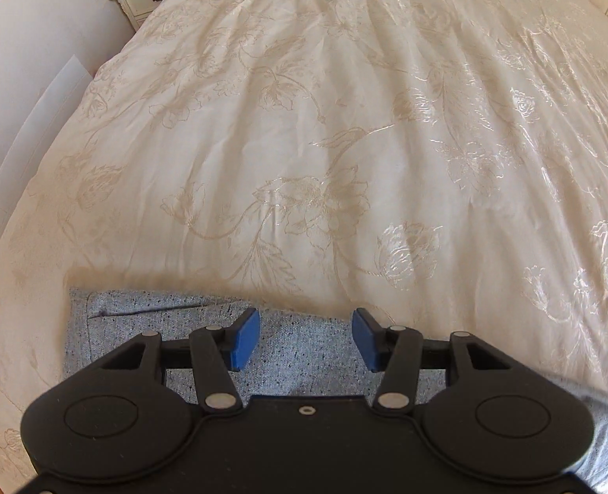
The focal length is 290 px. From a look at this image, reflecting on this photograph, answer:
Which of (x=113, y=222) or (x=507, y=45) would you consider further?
(x=507, y=45)

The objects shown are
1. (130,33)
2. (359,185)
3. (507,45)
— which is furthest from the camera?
(130,33)

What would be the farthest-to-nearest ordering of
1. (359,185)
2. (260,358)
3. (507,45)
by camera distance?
(507,45) > (359,185) > (260,358)

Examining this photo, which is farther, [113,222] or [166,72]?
[166,72]

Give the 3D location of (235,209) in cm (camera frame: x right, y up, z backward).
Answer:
(-5.9, 3.2, -24.3)

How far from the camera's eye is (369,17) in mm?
330

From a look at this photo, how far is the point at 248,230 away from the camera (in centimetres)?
23.6

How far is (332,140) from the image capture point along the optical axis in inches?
10.17

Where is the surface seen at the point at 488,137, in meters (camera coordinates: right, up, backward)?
(0.197, 0.119, -0.253)

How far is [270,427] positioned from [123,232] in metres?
0.256

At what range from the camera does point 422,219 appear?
9.05 inches

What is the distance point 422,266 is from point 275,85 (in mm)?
242

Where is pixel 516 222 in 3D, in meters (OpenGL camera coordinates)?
(0.201, 0.024, -0.223)

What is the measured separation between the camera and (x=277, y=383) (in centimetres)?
19.9

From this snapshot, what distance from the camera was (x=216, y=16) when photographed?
0.364 metres

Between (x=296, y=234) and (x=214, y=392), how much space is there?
0.176m

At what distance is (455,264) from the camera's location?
0.217m

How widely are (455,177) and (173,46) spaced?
43.7 centimetres

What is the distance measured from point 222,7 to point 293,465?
59.2 centimetres

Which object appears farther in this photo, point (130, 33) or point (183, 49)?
point (130, 33)

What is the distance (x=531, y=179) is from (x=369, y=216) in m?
0.194

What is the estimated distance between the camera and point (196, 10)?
0.384 meters

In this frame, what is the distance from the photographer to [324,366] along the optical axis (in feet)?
0.661
